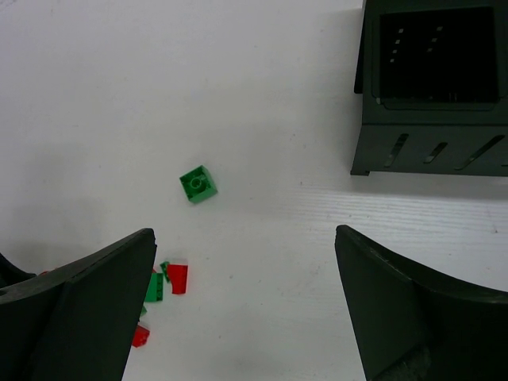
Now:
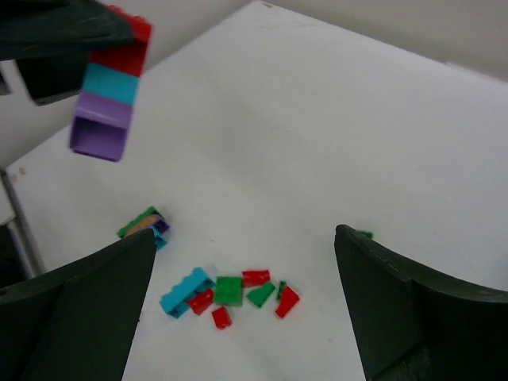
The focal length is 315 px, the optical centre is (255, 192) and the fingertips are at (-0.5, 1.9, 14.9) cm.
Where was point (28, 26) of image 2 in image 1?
out of view
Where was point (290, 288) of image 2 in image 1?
[174, 264]
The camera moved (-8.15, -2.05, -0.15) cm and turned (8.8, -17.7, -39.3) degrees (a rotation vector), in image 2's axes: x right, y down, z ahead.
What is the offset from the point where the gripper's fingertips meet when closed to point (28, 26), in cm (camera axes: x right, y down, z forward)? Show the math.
In image 1: out of view, so can't triangulate
Estimated depth ≈ 16.4 cm
Right of the camera ≈ -12.0 cm
Down from the camera ≈ -8.8 cm
From the fingertips = (right, down, depth) − fingertips = (-12.0, -8.8, 16.4) − (-0.5, 1.9, 14.9) = (-11.5, -10.7, 1.5) cm
Between the fingers? no
